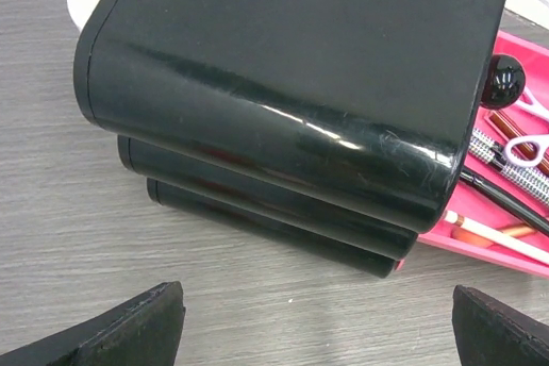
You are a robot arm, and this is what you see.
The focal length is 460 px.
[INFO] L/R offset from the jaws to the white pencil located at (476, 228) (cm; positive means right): +10.4
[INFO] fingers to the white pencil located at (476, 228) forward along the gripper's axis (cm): 12.0
